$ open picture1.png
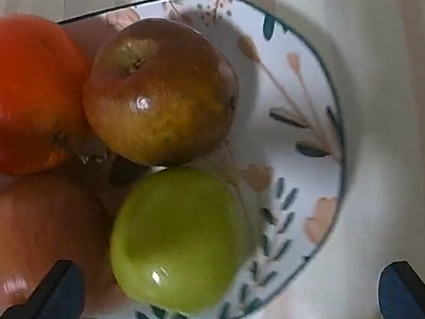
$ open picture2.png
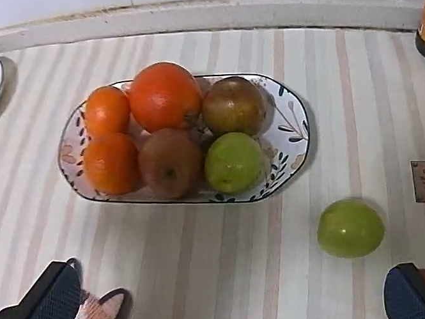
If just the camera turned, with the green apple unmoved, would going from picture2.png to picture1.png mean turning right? yes
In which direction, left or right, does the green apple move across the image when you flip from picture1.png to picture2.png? right
